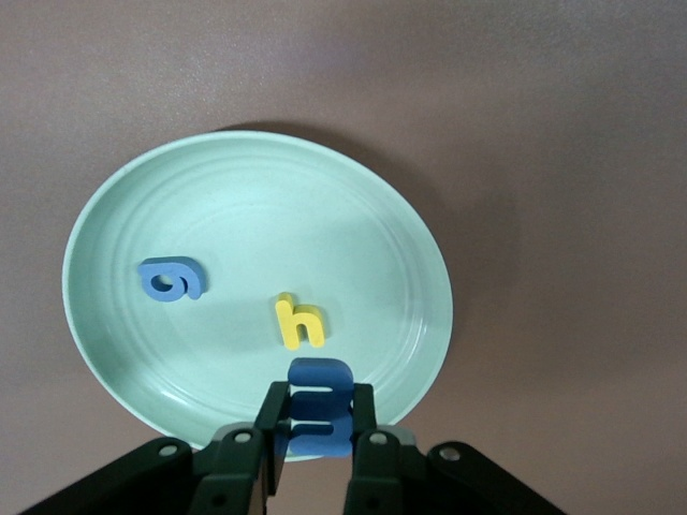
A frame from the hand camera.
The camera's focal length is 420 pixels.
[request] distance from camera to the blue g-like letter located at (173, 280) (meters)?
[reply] approximately 0.222 meters
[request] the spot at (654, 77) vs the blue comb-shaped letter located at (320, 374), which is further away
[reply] the spot at (654, 77)
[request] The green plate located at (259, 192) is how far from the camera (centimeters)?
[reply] approximately 20.7 centimeters
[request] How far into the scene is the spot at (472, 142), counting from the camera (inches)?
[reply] approximately 8.0 inches
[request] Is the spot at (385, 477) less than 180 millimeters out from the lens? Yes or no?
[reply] yes
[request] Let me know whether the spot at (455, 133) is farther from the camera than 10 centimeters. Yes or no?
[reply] yes
